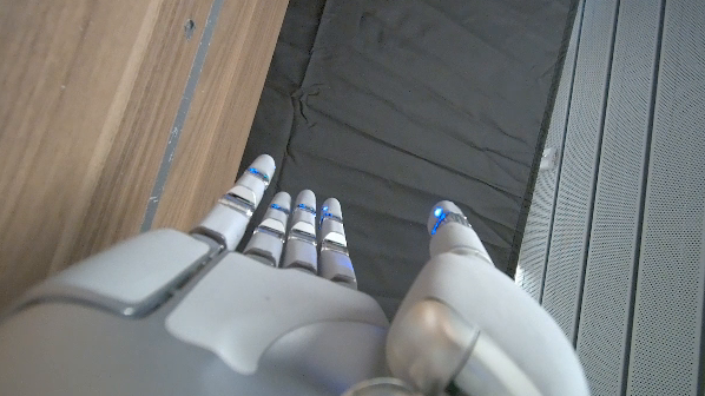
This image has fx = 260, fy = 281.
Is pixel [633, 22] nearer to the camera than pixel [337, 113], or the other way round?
pixel [337, 113]
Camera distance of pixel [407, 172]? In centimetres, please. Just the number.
74.1
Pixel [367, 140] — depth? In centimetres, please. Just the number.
70.4
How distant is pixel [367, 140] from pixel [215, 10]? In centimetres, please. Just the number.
47.1
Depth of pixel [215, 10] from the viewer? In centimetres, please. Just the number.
27.0
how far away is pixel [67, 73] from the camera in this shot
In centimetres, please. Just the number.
13.8
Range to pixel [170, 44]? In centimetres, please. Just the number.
21.3
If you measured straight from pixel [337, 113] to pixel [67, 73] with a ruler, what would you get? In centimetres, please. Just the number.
56.7
